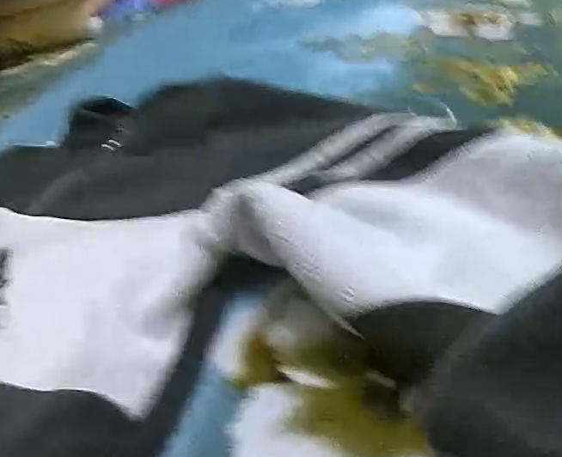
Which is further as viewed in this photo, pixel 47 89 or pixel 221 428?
pixel 47 89

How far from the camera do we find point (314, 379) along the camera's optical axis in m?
0.20

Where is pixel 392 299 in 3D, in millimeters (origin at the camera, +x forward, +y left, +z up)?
(195, -42, -27)

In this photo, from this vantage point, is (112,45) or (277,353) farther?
(112,45)

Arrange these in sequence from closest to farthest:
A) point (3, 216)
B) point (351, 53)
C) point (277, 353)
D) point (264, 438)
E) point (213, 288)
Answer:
1. point (264, 438)
2. point (277, 353)
3. point (213, 288)
4. point (3, 216)
5. point (351, 53)

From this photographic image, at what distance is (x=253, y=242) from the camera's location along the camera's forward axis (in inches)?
10.03

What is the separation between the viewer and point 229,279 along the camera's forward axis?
267 millimetres

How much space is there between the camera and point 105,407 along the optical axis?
20.2cm

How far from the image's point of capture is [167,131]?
0.43 m

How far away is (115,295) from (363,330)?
145 millimetres

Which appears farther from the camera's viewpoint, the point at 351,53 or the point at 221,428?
the point at 351,53

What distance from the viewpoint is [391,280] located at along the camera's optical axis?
0.681 feet

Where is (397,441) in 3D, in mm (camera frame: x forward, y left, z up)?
(173, -39, -76)

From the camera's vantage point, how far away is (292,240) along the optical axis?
231 millimetres

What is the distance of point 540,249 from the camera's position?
23.3 centimetres

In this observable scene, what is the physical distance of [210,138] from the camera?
1.334 feet

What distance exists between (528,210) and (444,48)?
0.34 metres

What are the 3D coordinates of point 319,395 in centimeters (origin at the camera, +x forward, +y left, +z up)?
(19.8, -1.4, -6.4)

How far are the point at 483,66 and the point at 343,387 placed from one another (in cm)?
39.1

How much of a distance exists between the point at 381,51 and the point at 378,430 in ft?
1.53

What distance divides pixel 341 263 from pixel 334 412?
6.1 centimetres

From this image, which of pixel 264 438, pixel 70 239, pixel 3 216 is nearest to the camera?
pixel 264 438

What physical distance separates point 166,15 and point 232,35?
38.8 centimetres
